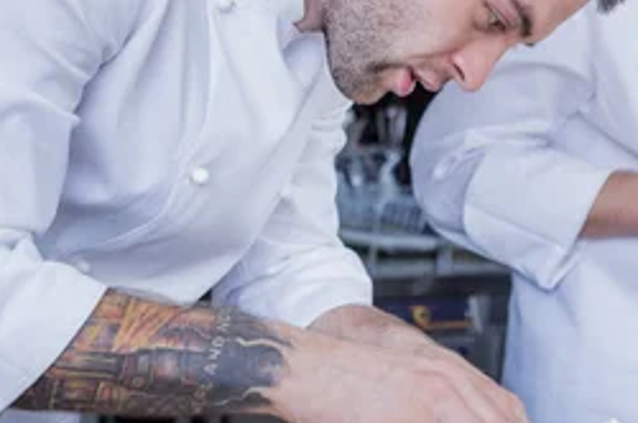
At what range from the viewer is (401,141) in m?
3.66

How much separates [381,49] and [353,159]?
7.22ft

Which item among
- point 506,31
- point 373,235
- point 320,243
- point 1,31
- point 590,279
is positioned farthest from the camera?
point 373,235

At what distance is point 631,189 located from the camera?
196 centimetres

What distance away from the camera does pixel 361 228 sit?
3.22 meters

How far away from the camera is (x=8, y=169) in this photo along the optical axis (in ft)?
3.66

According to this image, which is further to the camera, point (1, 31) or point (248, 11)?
point (248, 11)

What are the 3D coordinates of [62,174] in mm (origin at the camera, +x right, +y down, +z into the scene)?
(-197, -29, 1175)

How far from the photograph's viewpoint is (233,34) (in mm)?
1309

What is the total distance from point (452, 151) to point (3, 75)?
3.63 feet

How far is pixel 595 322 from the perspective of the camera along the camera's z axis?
203 cm

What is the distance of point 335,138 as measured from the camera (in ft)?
5.49

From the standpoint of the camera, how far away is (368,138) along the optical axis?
3.65 m

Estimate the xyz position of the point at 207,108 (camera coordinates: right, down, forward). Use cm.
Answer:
(-10, -9, 130)

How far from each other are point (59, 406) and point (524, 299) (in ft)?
3.68

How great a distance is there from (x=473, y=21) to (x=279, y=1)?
6.9 inches

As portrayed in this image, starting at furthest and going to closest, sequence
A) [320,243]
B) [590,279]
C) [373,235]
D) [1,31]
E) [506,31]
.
[373,235]
[590,279]
[320,243]
[506,31]
[1,31]

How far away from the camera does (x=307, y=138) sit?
1.59m

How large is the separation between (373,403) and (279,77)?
0.35 m

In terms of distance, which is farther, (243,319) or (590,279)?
(590,279)

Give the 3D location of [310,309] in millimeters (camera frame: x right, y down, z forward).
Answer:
(-9, 100, 1527)

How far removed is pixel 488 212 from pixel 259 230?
2.24 feet

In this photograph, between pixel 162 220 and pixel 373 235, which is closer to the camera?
pixel 162 220
